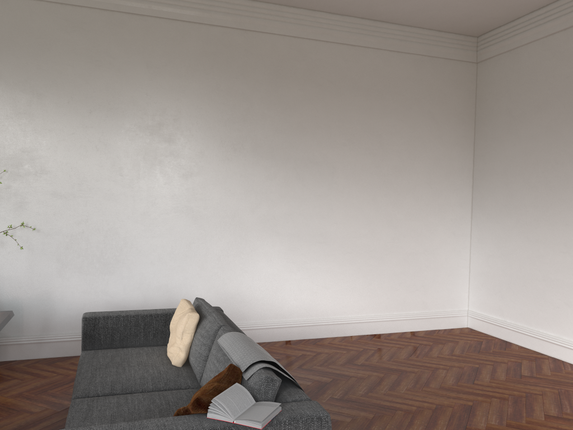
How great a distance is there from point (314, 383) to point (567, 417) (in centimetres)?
207

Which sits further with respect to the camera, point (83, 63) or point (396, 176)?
point (396, 176)

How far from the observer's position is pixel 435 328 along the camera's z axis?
6.76 metres

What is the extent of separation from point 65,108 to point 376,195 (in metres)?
3.76

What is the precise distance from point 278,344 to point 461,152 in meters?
3.58

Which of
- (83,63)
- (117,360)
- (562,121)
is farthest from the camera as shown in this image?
(562,121)

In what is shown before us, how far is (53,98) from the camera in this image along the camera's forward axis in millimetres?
5101

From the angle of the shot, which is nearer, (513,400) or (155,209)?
(513,400)

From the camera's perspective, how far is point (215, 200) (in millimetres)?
5701

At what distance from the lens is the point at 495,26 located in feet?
20.8

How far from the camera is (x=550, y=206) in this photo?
565 centimetres

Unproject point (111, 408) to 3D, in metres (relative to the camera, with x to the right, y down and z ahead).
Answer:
(-1.05, 1.10, 2.98)

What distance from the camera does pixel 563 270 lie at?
549 centimetres

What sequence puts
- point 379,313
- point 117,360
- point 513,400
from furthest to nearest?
1. point 379,313
2. point 513,400
3. point 117,360

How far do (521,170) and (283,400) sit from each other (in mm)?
4825

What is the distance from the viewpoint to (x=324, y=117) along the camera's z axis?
6101 mm

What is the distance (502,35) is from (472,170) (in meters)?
1.75

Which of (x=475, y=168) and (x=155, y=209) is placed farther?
(x=475, y=168)

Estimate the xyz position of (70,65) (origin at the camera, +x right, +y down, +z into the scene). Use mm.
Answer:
(-2240, -1663, 5139)

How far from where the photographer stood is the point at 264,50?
5.82 m

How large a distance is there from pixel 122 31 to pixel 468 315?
5.65 meters

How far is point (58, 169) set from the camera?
5.14m

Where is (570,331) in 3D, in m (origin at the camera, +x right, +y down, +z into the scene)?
(3.09, 1.15, 5.40)
